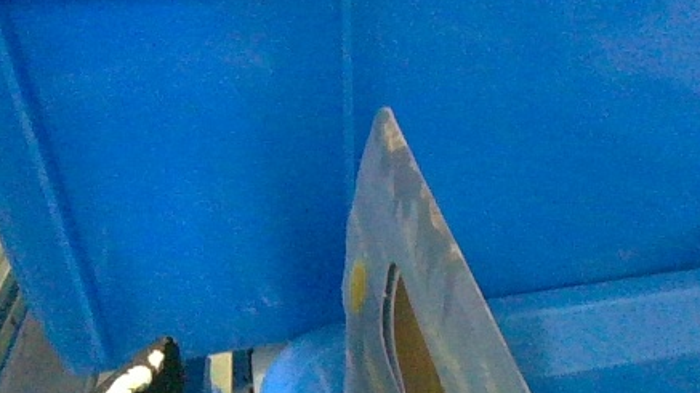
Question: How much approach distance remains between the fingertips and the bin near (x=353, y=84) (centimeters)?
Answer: Something like 13.2 centimeters.

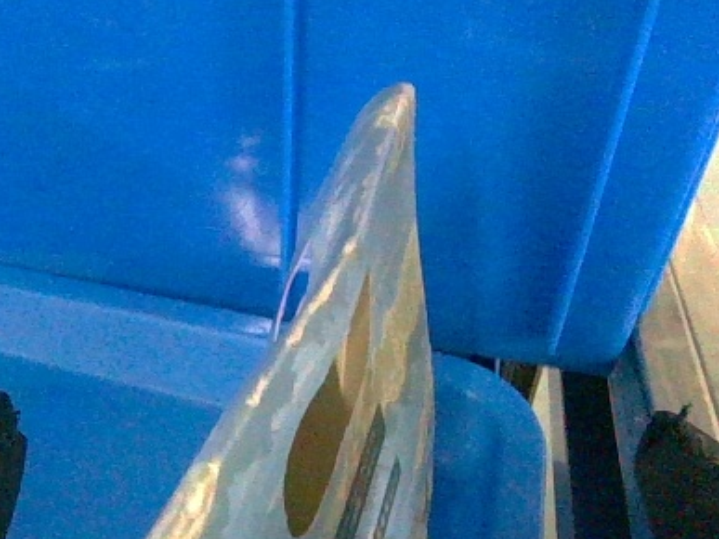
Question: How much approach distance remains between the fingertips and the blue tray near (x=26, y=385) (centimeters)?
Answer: Something like 15.2 centimeters.

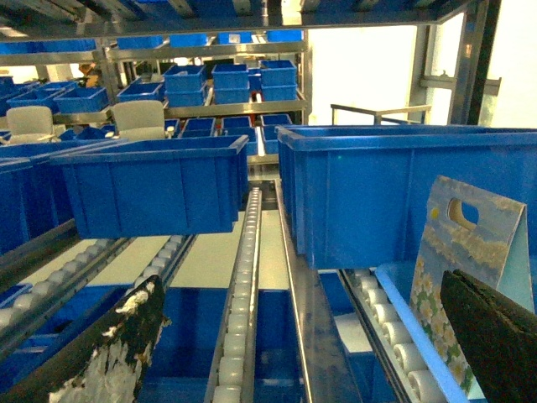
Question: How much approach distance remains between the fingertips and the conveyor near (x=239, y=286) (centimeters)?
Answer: Something like 27.0 centimeters.

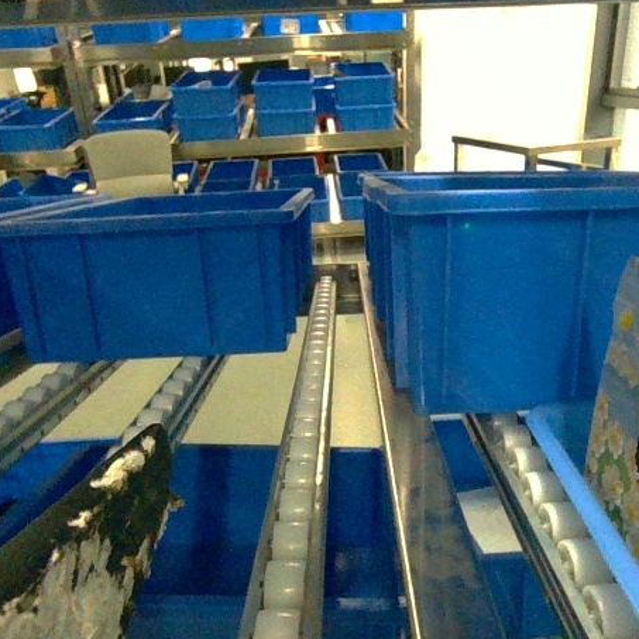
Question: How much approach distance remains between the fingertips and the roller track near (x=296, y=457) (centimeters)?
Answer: Something like 25.4 centimeters.

